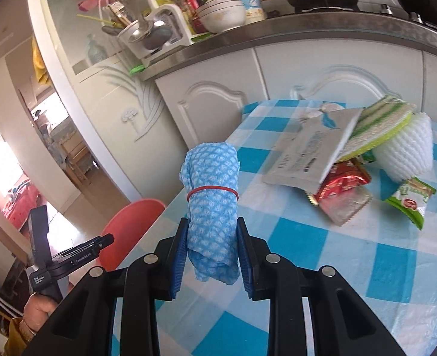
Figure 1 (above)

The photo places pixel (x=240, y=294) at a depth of 143 millimetres.
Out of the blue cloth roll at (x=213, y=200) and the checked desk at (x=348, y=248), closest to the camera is the blue cloth roll.
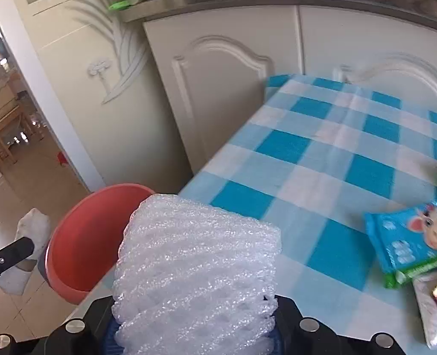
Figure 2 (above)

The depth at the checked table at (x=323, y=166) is 285 millimetres.
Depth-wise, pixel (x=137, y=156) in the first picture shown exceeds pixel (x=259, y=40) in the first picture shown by 368 millimetres.
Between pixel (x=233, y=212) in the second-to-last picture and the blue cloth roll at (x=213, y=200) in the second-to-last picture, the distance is 15 millimetres.
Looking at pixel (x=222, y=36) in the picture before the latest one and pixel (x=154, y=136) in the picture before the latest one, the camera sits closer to pixel (x=222, y=36) in the picture before the latest one.
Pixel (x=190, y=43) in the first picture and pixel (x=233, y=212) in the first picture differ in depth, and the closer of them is pixel (x=233, y=212) in the first picture.
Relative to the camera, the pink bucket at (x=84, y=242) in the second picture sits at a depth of 447 millimetres.
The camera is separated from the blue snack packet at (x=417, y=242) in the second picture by 178 millimetres.
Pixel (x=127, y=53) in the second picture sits 669 millimetres from the camera.
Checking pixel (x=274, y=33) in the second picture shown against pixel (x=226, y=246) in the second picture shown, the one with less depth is pixel (x=226, y=246) in the second picture shown.
